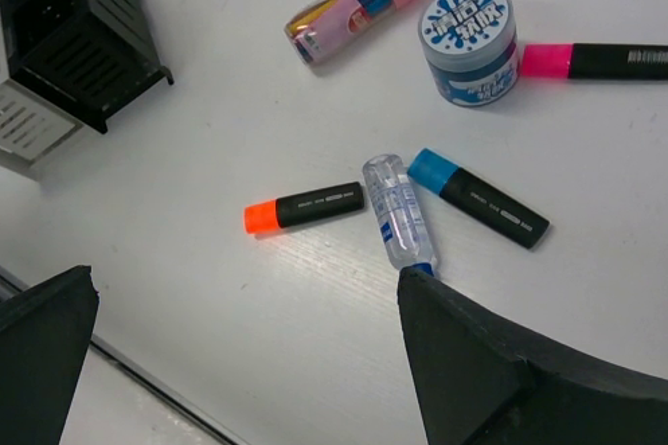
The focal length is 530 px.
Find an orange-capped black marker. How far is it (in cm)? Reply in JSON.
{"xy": [304, 209], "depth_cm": 43.8}
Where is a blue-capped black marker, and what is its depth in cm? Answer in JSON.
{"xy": [479, 196], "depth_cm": 37.3}
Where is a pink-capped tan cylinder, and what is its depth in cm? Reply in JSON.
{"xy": [358, 4], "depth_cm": 45.6}
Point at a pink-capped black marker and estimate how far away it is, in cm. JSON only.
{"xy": [610, 61], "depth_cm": 36.2}
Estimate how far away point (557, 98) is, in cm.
38.5
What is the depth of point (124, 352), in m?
0.50
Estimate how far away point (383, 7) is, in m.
0.46
